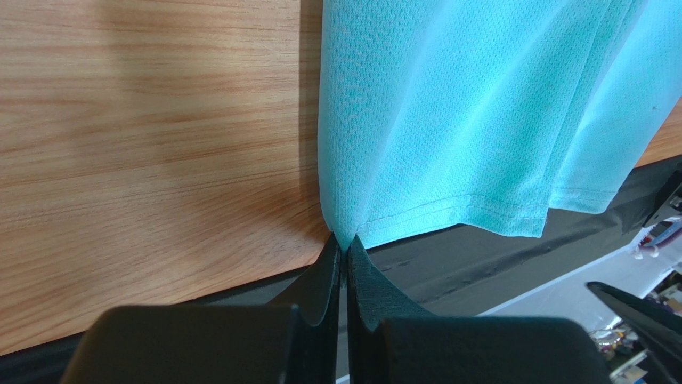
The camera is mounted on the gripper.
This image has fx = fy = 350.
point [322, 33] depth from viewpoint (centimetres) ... 9.6
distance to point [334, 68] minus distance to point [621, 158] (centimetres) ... -10.2
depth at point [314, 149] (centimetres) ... 12.0
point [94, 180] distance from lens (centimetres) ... 9.2
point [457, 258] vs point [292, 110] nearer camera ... point [292, 110]
